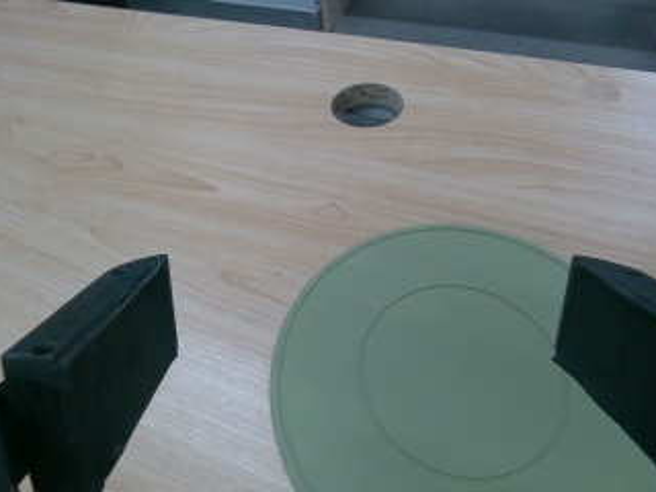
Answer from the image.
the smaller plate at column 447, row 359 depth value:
19 cm
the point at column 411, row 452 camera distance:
17 cm
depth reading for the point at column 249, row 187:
27 cm
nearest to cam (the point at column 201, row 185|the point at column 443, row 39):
the point at column 201, row 185
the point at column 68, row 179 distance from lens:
29 cm
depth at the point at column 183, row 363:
20 cm
